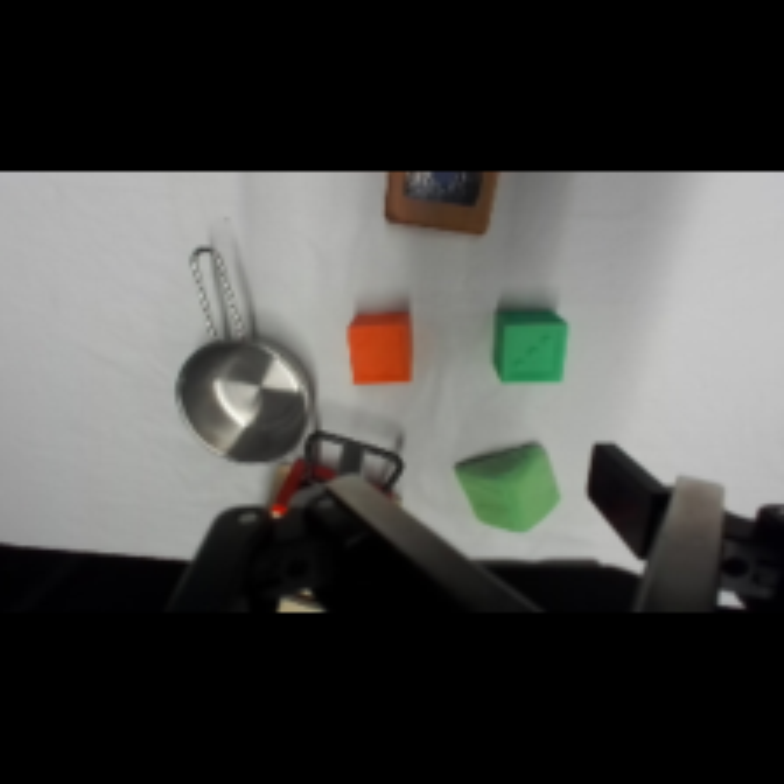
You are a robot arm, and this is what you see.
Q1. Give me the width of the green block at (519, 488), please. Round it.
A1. About 10 centimeters

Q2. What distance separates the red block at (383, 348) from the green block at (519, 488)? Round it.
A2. About 21 centimeters

